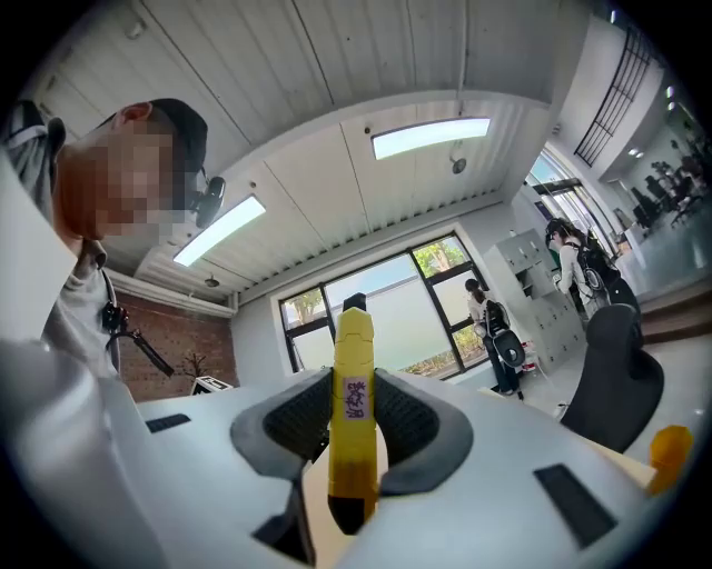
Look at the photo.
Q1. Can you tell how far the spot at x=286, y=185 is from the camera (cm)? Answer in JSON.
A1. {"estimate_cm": 150.0}

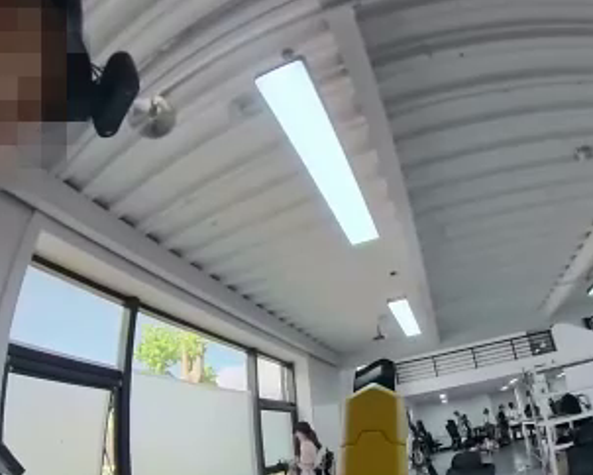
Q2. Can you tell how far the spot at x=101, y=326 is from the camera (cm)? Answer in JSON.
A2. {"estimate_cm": 221.0}

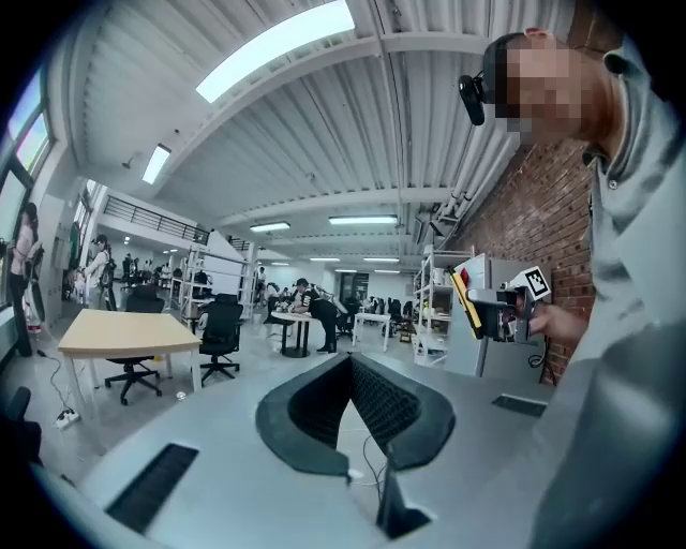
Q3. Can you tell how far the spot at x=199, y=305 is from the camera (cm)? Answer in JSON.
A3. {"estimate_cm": 375.1}

